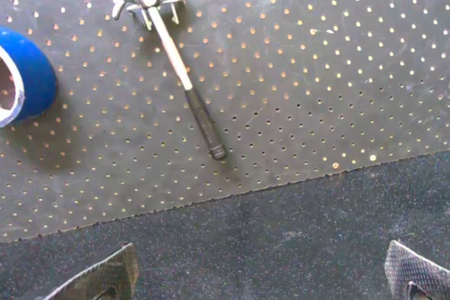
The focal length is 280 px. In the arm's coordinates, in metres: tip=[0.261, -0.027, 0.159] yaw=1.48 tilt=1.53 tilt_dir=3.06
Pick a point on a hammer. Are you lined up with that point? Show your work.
Hammer: pixel (181, 70)
Spot straight below the gripper: below the image
Gap right in the image: about -0.085 m
Gap up in the image: about 0.227 m
Image right, in the arm's axes = (cos(yaw), sin(yaw)) = (cos(1.48), sin(1.48)) = (0.091, 0.996)
Image up, in the arm's axes = (-sin(yaw), cos(yaw)) = (-0.996, 0.091)
Move = gap right * image right + gap up * image up = -0.085 * (0.091, 0.996) + 0.227 * (-0.996, 0.091) = (-0.234, -0.064) m
New position = tip + move = (0.261, -0.027) + (-0.234, -0.064) = (0.027, -0.091) m
Length of the move = sqrt((-0.234)^2 + (-0.064)^2) = 0.243 m
Lined up (within 0.02 m)? 0.243 >= 0.02, so no
